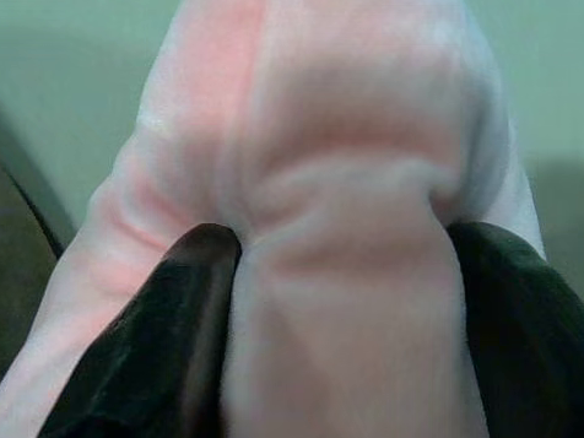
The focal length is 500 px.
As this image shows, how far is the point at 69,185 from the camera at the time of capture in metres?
0.427

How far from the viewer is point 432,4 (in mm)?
88

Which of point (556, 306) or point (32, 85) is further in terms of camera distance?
point (32, 85)

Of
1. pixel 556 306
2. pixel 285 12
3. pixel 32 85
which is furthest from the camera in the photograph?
pixel 32 85

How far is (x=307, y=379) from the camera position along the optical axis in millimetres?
70

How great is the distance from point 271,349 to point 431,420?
24 mm

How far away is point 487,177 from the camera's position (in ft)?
0.310

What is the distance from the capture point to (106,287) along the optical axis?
4.85 inches

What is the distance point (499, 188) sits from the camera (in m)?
0.100

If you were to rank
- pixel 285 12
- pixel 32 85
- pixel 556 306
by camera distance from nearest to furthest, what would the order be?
1. pixel 556 306
2. pixel 285 12
3. pixel 32 85

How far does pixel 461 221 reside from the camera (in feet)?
0.291

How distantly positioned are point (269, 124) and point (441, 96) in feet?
0.096

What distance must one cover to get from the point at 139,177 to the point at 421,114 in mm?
61

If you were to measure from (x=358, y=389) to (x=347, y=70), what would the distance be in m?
0.050

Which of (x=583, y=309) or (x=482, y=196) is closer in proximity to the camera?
(x=583, y=309)

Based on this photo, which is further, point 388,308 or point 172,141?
point 172,141

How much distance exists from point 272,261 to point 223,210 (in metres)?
0.021

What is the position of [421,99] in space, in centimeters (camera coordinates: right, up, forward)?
(2.1, 2.0, 8.2)

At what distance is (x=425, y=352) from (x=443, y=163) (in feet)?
0.103

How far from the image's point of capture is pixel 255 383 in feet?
0.232

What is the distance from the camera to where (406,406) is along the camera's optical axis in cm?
6.8

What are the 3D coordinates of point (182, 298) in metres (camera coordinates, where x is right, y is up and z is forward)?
(-0.015, -0.011, 0.071)

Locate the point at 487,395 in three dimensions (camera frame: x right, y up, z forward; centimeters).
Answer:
(2.8, -2.5, 7.2)
